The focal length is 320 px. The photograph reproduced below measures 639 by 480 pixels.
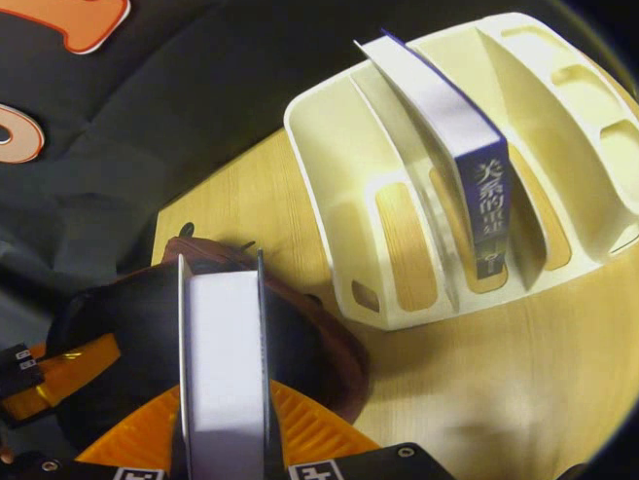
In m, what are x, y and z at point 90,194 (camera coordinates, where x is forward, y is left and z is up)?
(0.587, 0.525, 0.135)

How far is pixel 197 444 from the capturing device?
83mm

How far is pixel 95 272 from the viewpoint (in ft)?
2.14

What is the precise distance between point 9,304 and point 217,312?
2.350 feet

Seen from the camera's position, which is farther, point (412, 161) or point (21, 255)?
point (21, 255)

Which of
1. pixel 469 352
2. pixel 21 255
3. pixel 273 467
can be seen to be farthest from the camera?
pixel 21 255

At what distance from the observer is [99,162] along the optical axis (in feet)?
1.57

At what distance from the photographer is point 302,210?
0.50 meters

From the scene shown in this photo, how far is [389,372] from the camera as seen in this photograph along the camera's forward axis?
1.056 ft

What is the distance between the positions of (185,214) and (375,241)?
0.47 metres

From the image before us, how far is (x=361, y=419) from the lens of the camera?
31.1cm

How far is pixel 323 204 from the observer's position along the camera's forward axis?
27.9cm

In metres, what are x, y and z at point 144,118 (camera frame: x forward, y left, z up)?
(0.410, 0.261, 0.231)

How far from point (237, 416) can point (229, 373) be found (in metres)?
0.02

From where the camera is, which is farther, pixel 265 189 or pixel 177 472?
pixel 265 189

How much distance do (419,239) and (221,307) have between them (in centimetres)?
30.5

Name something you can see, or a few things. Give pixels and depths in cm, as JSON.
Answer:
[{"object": "cream bookshelf", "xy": [366, 218], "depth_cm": 39.9}]

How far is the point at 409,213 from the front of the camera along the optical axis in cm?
38.4
